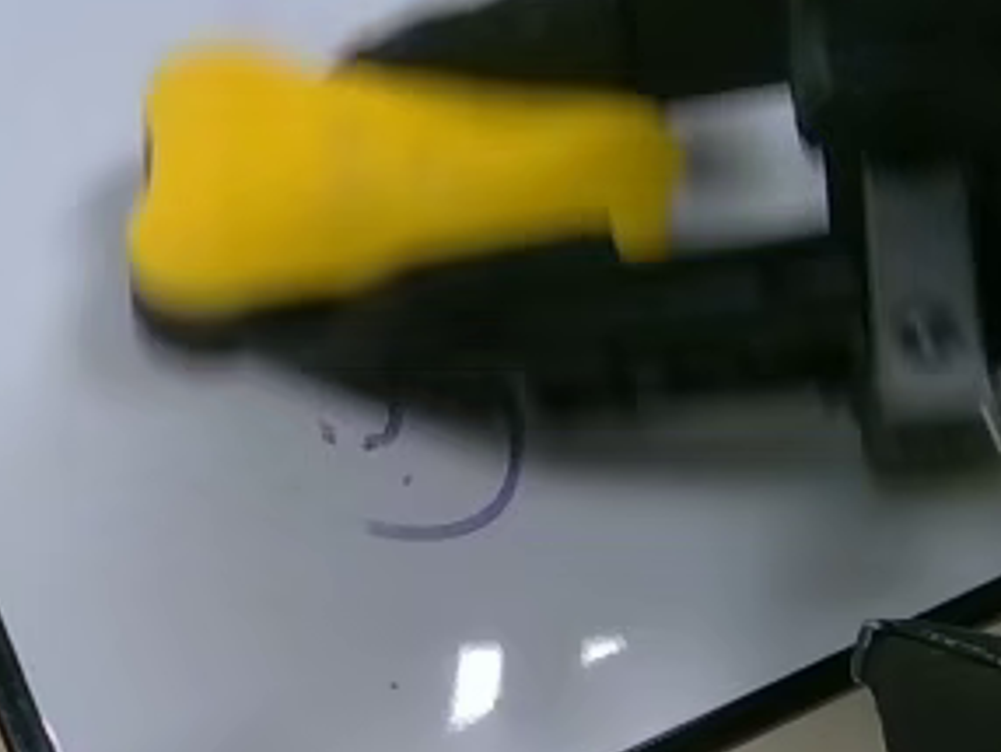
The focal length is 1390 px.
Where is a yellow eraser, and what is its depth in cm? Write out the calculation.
Pixel: (306, 183)
Edge pixels: (148, 181), (677, 181)
Apparent size = 677 − 148 = 529 px
True size ≈ 6.9 cm
Depth = focal length × true size ÷ apparent size = 1390 × 6.9 ÷ 529 = 18.1 cm
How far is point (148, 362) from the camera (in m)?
0.179
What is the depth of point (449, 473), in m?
0.179
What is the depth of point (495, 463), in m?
0.180
